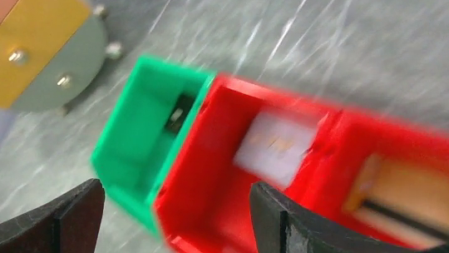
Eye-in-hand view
- how far left-right is the adjoining green bin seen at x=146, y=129 relative to the hand
(A) left: 0.05 m
(B) right: 0.05 m
- A
- 0.09 m forward along the gripper axis — would that still leave it short of the adjoining green bin?
(A) Yes
(B) No
- A
